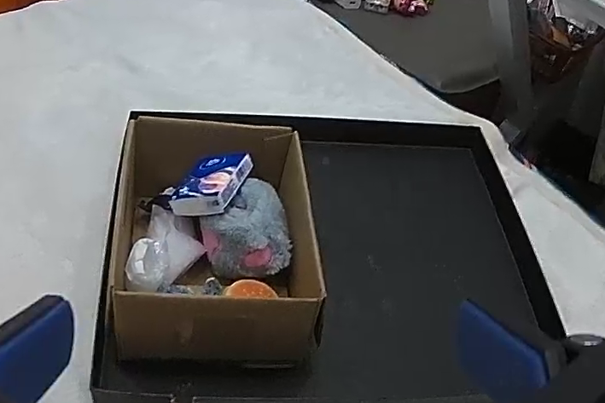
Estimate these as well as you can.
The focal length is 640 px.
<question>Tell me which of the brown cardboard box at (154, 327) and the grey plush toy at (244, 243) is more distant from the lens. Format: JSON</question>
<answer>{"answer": "grey plush toy"}</answer>
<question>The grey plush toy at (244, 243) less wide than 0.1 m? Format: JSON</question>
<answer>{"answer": true}</answer>
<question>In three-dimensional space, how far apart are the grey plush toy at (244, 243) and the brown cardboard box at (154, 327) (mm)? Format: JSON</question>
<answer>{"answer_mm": 108}</answer>
